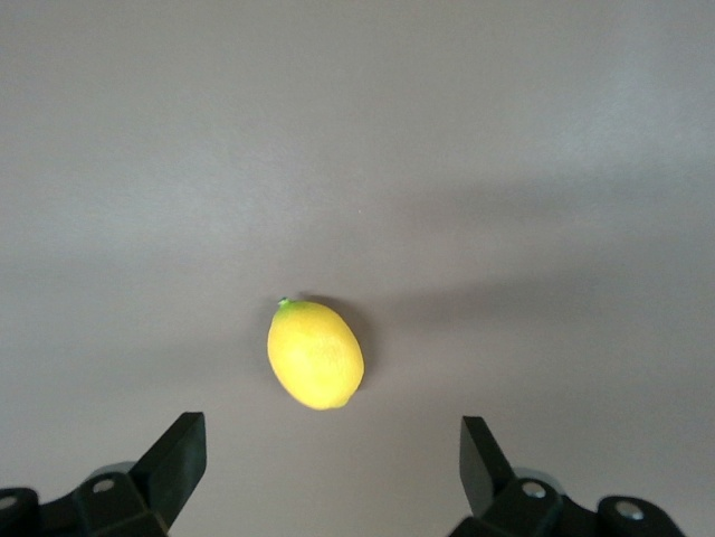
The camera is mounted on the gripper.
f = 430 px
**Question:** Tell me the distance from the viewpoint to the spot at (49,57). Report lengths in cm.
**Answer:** 31.4

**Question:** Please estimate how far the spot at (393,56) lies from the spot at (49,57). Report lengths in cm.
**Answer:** 25.1

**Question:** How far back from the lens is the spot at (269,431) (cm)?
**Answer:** 35.1

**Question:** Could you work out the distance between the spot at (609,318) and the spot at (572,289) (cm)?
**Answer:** 3.8

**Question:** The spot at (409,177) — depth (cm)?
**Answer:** 32.0

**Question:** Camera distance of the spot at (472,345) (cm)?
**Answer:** 33.8

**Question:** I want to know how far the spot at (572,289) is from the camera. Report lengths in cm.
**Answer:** 33.0

